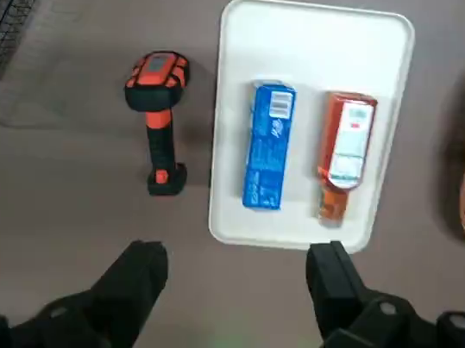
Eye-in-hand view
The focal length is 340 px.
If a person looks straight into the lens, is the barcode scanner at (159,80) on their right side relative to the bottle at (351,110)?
yes
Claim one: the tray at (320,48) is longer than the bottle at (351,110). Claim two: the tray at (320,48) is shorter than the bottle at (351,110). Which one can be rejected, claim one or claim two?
claim two
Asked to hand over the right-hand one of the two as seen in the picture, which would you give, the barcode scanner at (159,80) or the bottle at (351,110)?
the bottle
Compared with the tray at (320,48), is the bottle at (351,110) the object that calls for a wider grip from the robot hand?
no
